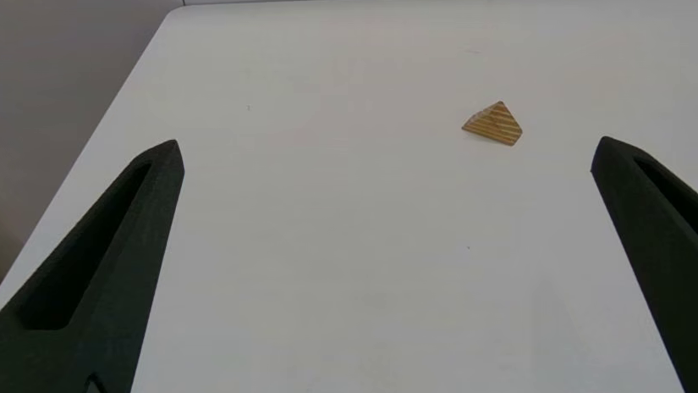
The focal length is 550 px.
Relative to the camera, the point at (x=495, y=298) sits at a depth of 35 centimeters.
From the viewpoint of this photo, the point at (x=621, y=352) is 32 centimeters away.
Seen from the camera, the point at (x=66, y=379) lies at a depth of 7 centimeters.
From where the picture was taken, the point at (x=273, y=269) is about 38 centimeters away.
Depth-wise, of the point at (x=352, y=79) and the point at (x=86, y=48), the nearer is the point at (x=352, y=79).
